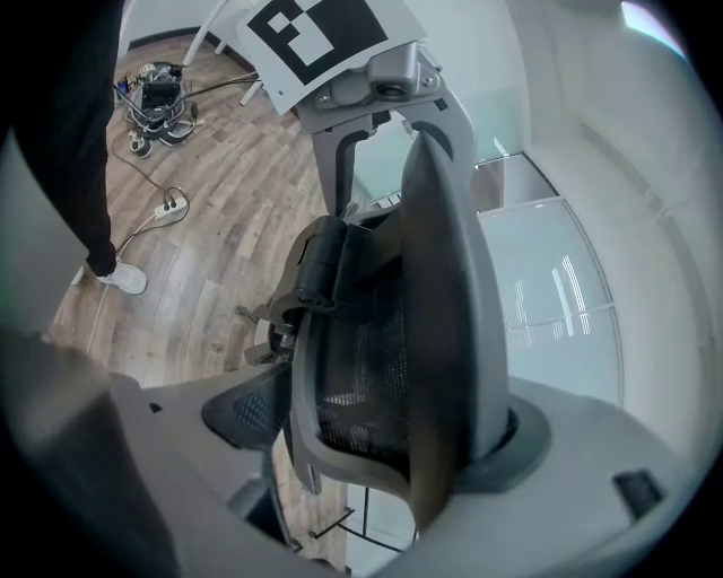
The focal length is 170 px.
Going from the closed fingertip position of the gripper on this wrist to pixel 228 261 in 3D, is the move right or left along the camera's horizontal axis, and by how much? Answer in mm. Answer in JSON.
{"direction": "left", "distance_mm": 785}

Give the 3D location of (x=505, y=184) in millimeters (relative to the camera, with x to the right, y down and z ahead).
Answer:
(1723, -1208, 1529)

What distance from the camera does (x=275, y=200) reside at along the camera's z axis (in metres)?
1.170

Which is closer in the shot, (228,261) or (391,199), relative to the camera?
(228,261)

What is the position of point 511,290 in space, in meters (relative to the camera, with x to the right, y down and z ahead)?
(1.186, 0.053, 1.114)

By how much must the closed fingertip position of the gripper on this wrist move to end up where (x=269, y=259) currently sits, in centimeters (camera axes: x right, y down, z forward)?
(-63.9, -22.6, 97.6)

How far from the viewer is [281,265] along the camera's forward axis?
1156 millimetres

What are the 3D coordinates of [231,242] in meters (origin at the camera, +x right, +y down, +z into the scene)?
(-0.803, -0.255, 0.869)

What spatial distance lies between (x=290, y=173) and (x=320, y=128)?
1.650 metres

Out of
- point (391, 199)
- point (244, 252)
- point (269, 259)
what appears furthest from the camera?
point (391, 199)

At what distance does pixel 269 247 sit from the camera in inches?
42.99

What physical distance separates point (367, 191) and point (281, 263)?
74.08 inches

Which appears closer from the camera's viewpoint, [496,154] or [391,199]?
[496,154]

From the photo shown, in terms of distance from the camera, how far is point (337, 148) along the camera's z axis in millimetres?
110

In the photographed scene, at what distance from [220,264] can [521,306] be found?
2067mm

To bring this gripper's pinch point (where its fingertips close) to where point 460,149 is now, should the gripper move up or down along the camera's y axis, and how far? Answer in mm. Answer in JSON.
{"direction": "up", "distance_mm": 146}

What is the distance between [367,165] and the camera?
1989 mm

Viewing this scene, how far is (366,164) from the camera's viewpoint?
1.975 meters

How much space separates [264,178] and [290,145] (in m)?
0.631

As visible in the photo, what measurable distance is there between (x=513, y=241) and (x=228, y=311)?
219.8 cm

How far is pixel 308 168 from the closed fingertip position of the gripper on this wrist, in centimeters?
198.3

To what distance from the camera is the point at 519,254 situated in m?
1.149

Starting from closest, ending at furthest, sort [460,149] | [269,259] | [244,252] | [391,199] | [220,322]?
[460,149] → [220,322] → [244,252] → [269,259] → [391,199]

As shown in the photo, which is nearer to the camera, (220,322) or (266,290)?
(220,322)

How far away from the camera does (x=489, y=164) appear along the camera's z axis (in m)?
1.702

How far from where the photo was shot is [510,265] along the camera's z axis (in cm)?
117.3

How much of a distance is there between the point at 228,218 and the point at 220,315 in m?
0.594
